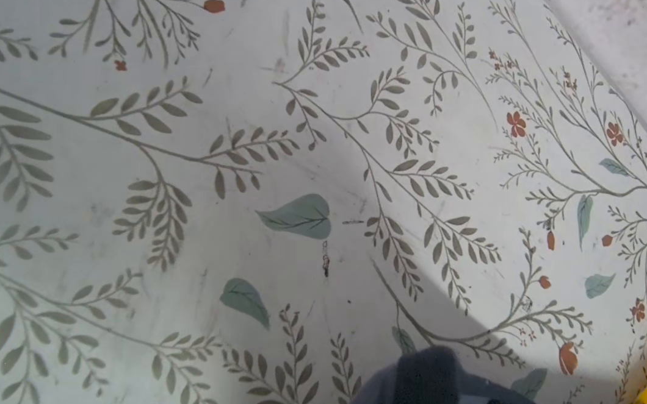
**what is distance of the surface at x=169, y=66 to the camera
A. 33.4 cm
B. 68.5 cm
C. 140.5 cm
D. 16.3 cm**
D. 16.3 cm

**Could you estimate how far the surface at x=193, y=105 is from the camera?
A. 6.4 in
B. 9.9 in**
A. 6.4 in

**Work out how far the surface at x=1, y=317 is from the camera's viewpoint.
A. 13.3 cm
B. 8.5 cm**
A. 13.3 cm

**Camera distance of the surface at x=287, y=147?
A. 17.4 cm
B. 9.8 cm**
A. 17.4 cm

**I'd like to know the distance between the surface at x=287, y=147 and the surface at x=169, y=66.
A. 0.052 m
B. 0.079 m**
A. 0.052 m

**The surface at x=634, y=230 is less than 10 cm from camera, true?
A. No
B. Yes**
A. No

